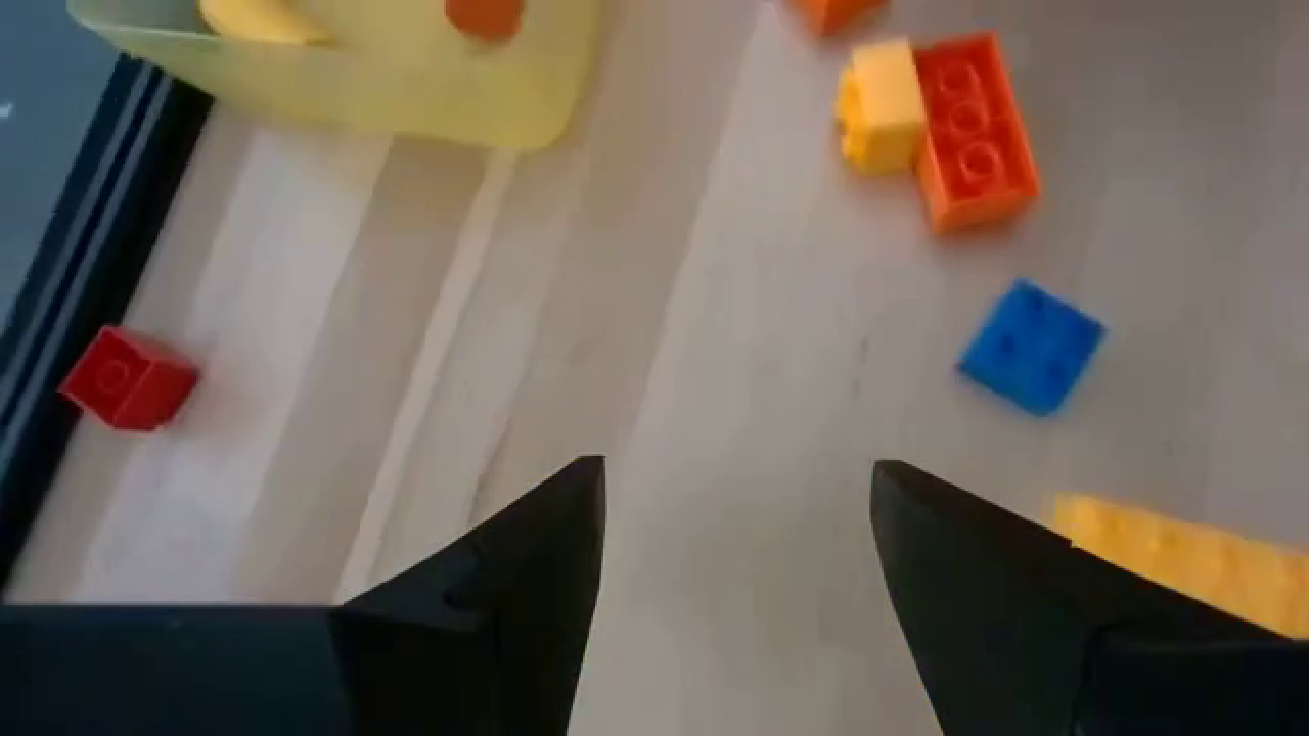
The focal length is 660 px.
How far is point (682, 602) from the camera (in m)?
0.23
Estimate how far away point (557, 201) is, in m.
0.27
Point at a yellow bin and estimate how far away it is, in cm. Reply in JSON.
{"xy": [405, 78], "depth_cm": 22.6}
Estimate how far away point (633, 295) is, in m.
0.26
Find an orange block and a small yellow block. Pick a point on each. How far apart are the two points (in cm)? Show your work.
Orange block: at (978, 180), depth ≈ 22.1 cm
Small yellow block: at (880, 95), depth ≈ 22.3 cm
Gap in the image plane ≈ 4.4 cm
Depth gap = 22.3 - 22.1 = 0.2 cm
Total distance = √(gap in the image plane² + depth gap²) = √(4.4² + 0.2²) = 4.4 cm
